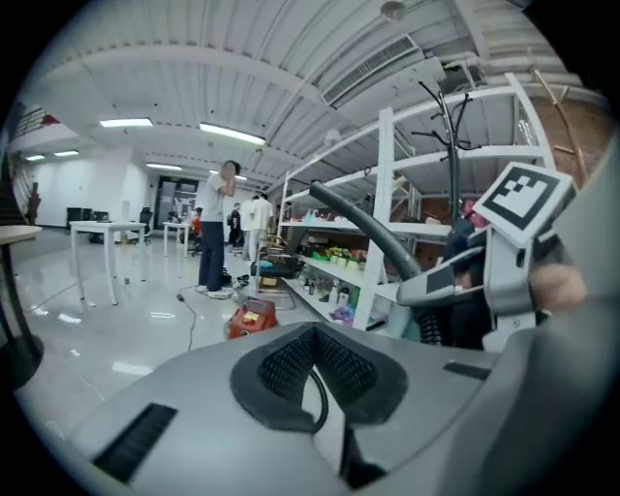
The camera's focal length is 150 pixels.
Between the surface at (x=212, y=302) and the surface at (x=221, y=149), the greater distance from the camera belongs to the surface at (x=221, y=149).
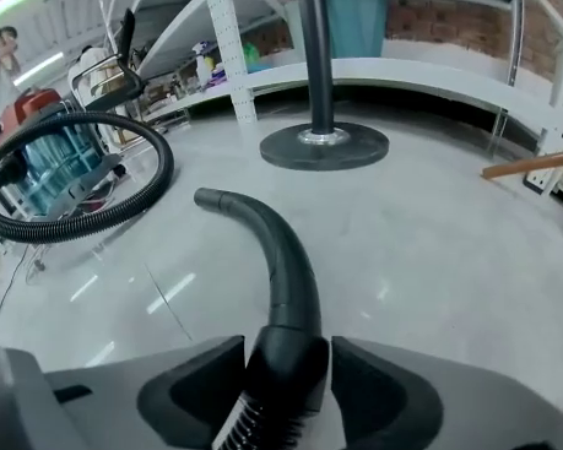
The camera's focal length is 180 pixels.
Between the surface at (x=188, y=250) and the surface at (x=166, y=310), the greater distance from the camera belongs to the surface at (x=188, y=250).
